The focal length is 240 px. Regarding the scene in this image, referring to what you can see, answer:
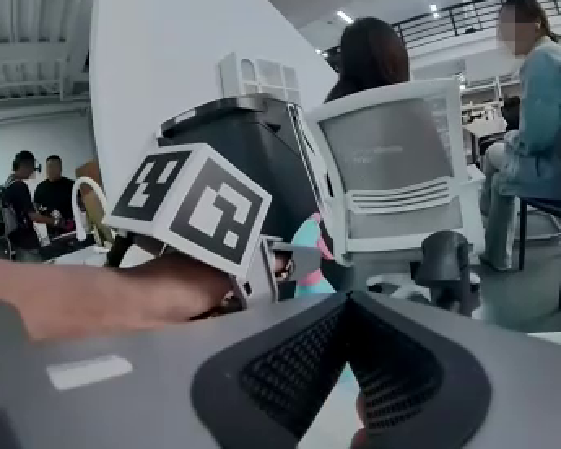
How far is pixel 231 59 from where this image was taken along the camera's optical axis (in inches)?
83.61

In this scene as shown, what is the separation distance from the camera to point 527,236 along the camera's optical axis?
97.3 centimetres

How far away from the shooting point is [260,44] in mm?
2603

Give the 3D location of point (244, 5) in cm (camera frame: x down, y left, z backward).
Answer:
(-260.0, 61.3, -236.3)

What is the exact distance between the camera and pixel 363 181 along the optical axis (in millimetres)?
703

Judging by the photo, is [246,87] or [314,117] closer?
[314,117]

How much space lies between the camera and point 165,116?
1.86 metres

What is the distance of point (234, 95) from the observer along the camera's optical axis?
224.0 cm

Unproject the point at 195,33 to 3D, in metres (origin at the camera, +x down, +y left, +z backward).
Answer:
(-1.749, 0.925, -1.964)

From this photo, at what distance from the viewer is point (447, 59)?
11.059ft

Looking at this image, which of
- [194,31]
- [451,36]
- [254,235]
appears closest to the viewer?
[254,235]

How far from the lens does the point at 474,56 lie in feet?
9.99

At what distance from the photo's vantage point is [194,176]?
0.463 feet

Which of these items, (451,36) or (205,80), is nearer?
(205,80)

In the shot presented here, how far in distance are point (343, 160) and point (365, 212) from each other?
18.0 cm

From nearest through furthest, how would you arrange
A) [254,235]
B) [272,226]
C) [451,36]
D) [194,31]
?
[254,235]
[272,226]
[194,31]
[451,36]

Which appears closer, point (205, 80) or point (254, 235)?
point (254, 235)

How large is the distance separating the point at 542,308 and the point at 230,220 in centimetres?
110.2

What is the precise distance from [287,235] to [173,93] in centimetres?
170.2

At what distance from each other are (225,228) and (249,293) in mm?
47

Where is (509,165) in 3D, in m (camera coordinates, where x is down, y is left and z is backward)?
(-0.186, -0.823, -0.625)

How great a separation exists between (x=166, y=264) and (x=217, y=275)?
0.03 metres

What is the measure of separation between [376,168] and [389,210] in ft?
0.46
